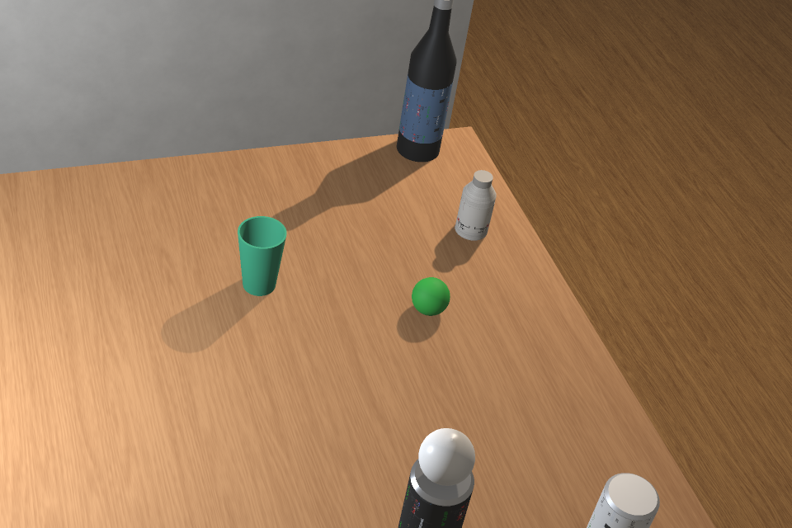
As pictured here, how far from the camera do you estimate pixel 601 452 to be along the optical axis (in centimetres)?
147.5

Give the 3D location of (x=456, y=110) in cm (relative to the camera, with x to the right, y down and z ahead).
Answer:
(19.2, -48.5, 347.4)

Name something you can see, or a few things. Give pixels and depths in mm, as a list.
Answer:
- cup (257, 259): 1545 mm
- ball (431, 296): 1582 mm

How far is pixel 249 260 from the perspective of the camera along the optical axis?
1552 mm

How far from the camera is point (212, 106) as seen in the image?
1904 mm

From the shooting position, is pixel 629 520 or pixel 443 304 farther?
pixel 443 304

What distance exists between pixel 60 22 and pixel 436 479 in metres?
1.024

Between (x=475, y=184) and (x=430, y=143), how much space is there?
7.71 inches

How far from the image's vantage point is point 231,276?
162.9 cm

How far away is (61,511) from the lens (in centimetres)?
130.7

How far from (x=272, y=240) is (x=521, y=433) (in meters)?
0.453

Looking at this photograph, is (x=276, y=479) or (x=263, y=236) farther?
(x=263, y=236)

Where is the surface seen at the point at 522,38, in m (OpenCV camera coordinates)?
(0.444, -0.792, 3.847)

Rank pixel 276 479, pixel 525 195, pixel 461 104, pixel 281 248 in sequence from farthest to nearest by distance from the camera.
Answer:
pixel 461 104 → pixel 525 195 → pixel 281 248 → pixel 276 479

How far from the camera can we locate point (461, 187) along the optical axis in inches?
72.89

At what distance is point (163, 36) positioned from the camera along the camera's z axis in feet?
5.838

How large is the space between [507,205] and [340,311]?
390 mm

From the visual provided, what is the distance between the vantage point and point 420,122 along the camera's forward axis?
1.832 meters
